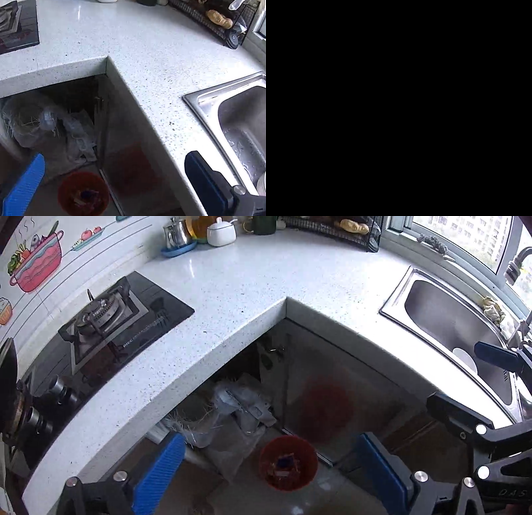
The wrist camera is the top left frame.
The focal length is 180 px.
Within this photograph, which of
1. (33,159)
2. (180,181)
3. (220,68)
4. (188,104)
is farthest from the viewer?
(220,68)

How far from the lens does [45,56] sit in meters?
0.30

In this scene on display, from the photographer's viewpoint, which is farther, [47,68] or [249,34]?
[249,34]

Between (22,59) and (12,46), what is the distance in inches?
2.54

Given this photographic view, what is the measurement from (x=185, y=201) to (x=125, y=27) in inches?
15.80

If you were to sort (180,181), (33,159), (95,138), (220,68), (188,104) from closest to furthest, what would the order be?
(33,159) → (180,181) → (188,104) → (220,68) → (95,138)

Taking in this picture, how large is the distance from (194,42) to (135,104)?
11.12 inches

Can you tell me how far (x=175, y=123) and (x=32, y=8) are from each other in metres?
0.56

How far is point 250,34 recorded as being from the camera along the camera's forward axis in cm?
47.6

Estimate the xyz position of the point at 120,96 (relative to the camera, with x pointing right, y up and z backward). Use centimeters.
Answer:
(-2.2, 2.0, -31.8)

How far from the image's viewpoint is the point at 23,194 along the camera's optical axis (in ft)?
0.21

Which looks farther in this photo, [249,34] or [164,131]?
[249,34]

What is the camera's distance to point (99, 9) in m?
0.49

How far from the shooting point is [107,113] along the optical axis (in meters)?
0.47

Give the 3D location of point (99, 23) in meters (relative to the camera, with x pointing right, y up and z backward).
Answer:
(-0.084, 0.215, -0.415)

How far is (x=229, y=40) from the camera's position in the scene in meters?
0.46

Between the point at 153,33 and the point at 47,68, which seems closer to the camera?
the point at 47,68

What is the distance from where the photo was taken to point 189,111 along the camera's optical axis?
0.27 metres

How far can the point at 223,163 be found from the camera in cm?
22.2

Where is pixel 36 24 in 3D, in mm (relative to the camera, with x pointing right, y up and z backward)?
(-244, 215, -373)

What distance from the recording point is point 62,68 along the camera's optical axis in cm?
30.3

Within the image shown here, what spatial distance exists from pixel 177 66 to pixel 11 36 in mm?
389

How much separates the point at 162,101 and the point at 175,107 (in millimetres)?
23
